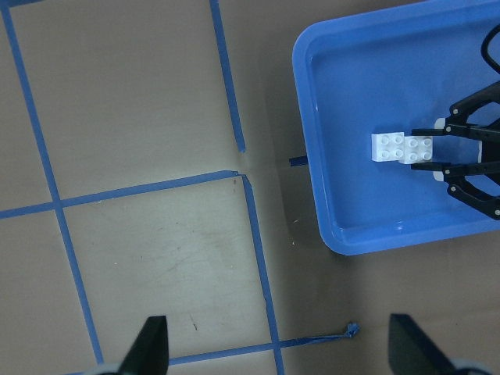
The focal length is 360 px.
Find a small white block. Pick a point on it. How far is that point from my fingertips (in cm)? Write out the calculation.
Where the fingertips would meet: at (280, 318), depth ~ 16.0 cm
Small white block: at (387, 144), depth ~ 41.7 cm
Forward = object depth - fingertip depth = 41.7 - 16.0 = 25.7 cm
Right of the fingertips ~ 14.4 cm
Down from the fingertips ~ -10.8 cm
Straight-line distance = sqrt(forward**2 + right**2 + down**2) = sqrt(25.7**2 + 14.4**2 + (-10.8)**2) = 31.4 cm
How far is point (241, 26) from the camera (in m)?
0.42
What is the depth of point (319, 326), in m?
0.48
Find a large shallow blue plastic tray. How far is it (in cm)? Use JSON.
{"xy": [386, 70], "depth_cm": 42.2}
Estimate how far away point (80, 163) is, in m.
0.45
